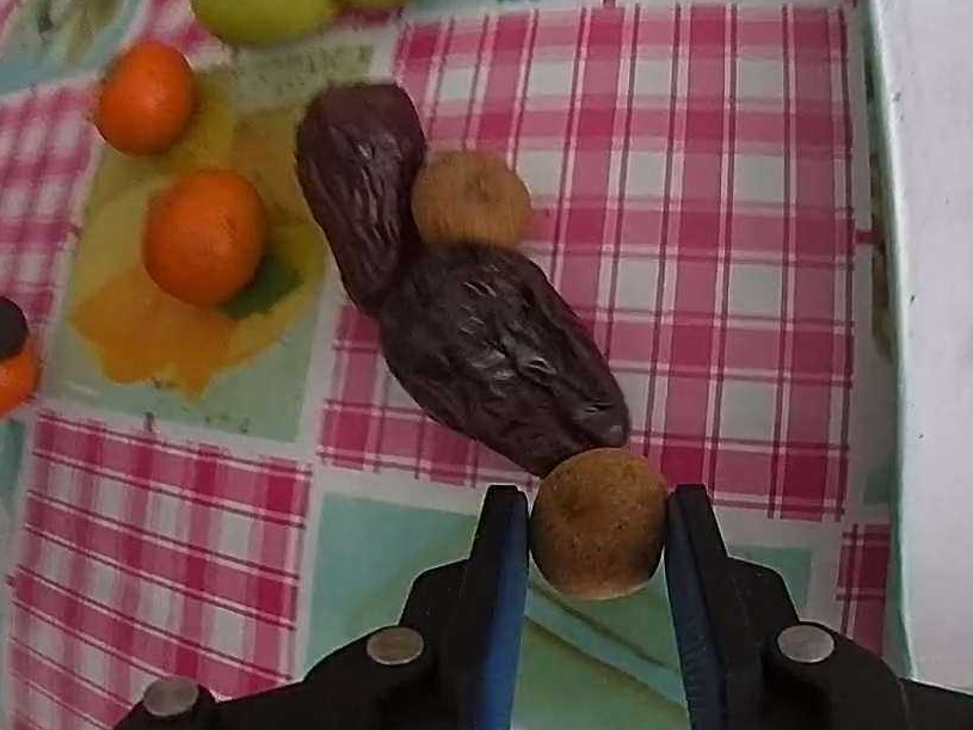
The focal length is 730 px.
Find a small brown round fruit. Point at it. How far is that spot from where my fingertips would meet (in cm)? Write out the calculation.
Where the fingertips would meet: pixel (593, 521), depth ≈ 12.9 cm
Small brown round fruit: pixel (601, 503), depth ≈ 11.2 cm
Forward = object depth - fingertip depth = 11.2 - 12.9 = -1.7 cm
Right of the fingertips ≈ 0.1 cm
Down from the fingertips ≈ -0.8 cm
Total distance = √(forward² + right² + down²) = √((-1.7)² + 0.1² + (-0.8)²) = 1.9 cm
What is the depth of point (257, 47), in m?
0.193
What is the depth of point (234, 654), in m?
0.162
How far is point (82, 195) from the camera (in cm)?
21.4
